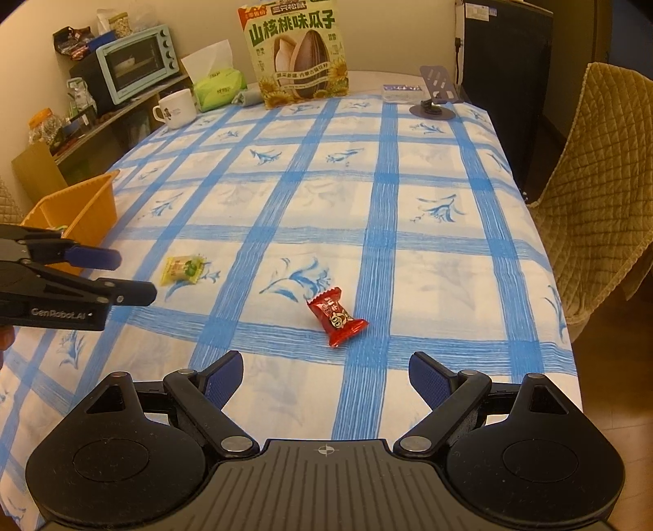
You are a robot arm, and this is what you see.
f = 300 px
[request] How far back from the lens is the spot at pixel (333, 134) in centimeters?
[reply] around 43.5 cm
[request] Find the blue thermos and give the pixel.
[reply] not in frame
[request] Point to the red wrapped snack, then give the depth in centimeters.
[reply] (337, 319), 20.6 cm
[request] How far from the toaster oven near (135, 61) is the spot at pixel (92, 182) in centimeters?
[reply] around 111.6 cm
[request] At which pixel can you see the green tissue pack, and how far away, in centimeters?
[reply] (218, 86), 62.3 cm
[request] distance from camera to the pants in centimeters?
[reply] can't see any pants
